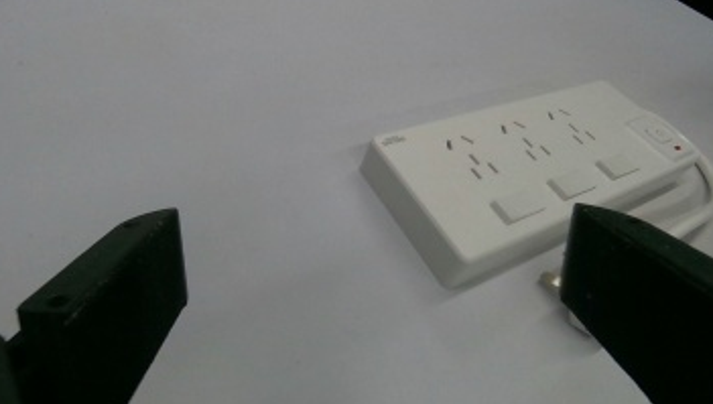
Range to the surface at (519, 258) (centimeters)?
It's about 23.9 centimeters away.
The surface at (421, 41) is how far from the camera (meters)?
Estimated at 0.369 meters.
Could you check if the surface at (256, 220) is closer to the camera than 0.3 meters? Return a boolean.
True
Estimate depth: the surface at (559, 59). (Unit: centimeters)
40.1 centimeters or so.
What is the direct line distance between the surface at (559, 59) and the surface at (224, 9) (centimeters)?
Roughly 29.1 centimeters.
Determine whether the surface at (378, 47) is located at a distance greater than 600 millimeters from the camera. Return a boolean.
False
